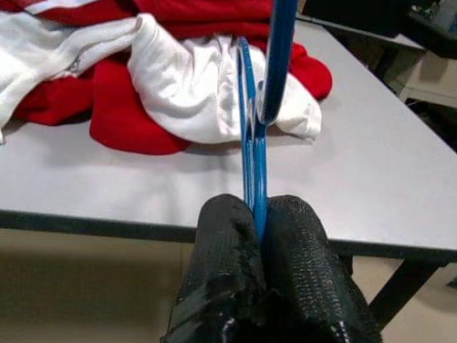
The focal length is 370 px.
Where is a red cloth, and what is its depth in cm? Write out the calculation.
Location: (122, 125)
Edges: (94, 76), (151, 154)
Span in pixels = √((151 − 94)² + (154 − 76)²) = 97 px
Physical span ≈ 7.1 cm
Distance from the camera = focal length × physical span ÷ span in pixels = 370 × 7.1 ÷ 97 = 27.1 cm
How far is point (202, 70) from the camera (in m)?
0.280
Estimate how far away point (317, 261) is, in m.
0.065
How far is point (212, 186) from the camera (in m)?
0.266
